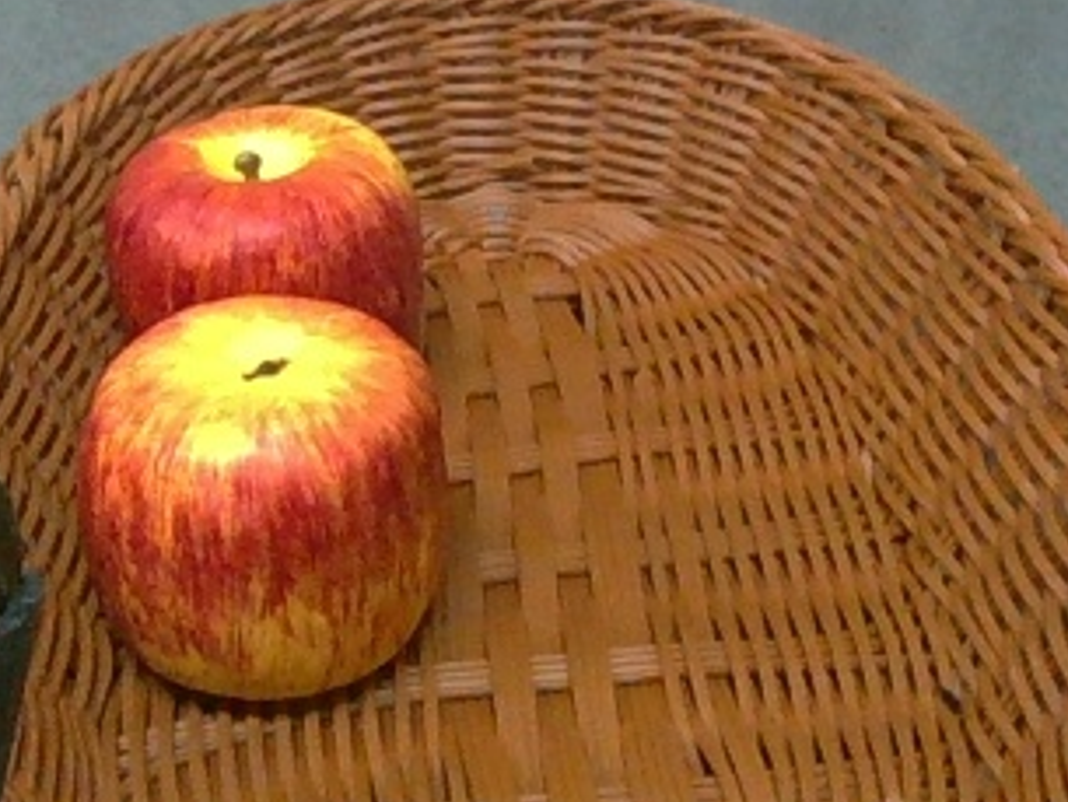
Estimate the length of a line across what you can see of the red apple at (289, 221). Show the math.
True size ≈ 6.8 cm
Endpoints: (106, 214), (417, 226)
Size in the image = √((417 − 106)² + (226 − 214)²) = 311 px
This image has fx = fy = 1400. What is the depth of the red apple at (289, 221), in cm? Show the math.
Distance from the camera = focal length × true size / size in the image = 1400 × 6.8 / 311 = 30.6 cm
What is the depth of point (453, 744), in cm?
25.1
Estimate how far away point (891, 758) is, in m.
0.250
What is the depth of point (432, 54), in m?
0.418
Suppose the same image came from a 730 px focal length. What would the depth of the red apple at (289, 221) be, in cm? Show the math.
Distance from the camera = focal length × true size / size in the image = 730 × 6.8 / 311 = 16.0 cm
